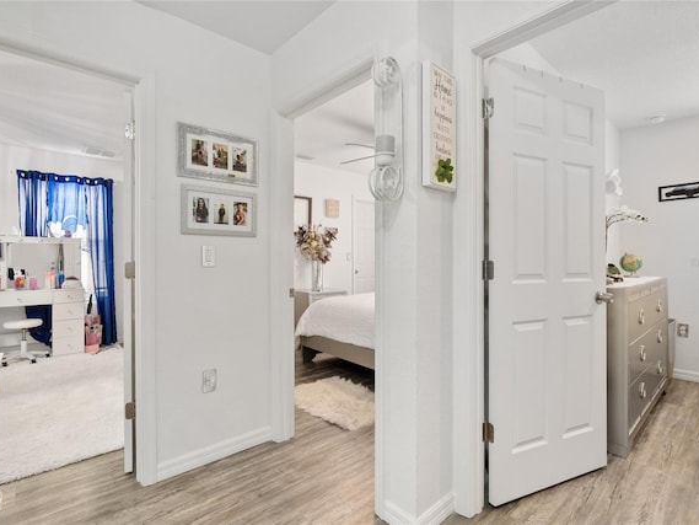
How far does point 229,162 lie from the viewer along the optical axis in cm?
225

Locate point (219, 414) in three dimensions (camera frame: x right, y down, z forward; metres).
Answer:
(-0.75, 0.88, 2.21)

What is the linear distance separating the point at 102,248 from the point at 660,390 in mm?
6140

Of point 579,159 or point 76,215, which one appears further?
point 76,215

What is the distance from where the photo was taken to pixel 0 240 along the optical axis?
4.26 meters

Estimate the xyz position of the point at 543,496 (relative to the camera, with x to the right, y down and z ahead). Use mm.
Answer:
(918, 1106, 1857)

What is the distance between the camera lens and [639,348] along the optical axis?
2.46 m

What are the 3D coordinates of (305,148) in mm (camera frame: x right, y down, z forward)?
(-550, -1412, 4782)

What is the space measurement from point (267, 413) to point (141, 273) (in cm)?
115

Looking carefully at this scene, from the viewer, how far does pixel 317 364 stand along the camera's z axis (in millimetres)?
4083

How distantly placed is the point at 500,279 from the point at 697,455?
1.74 m

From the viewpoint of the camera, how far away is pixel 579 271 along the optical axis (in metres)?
1.99

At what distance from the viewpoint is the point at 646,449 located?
92.2 inches

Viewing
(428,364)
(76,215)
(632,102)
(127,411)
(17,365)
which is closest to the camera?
(428,364)

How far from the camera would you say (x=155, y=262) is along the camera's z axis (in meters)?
1.97

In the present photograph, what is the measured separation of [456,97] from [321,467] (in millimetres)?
1997

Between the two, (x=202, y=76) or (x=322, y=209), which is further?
(x=322, y=209)

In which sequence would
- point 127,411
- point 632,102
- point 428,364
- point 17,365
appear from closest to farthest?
point 428,364 → point 127,411 → point 632,102 → point 17,365

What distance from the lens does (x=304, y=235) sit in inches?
213

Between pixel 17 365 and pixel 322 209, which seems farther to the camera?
pixel 322 209

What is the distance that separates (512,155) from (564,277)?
66cm

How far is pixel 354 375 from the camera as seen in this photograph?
3.68 meters

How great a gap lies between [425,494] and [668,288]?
11.8 feet
